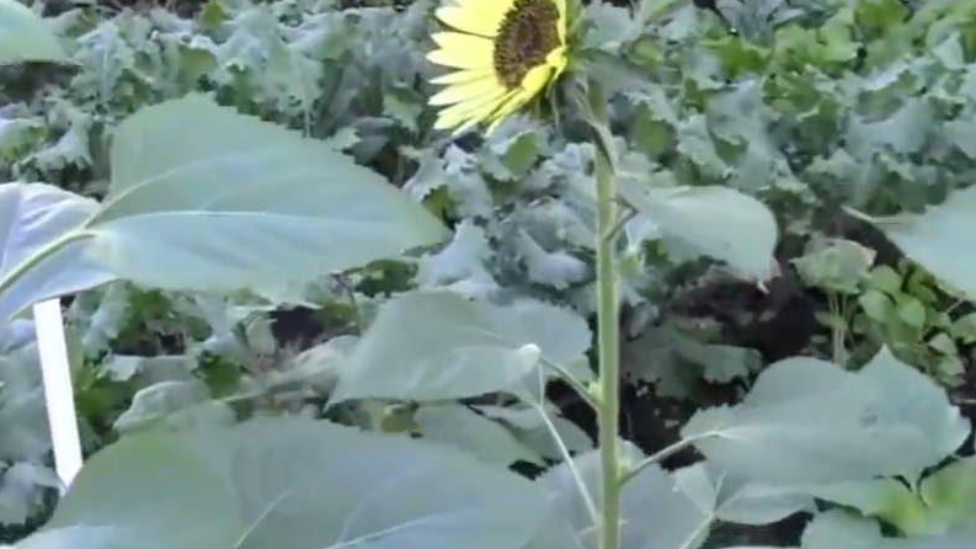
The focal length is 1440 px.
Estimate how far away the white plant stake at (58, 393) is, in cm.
64.3
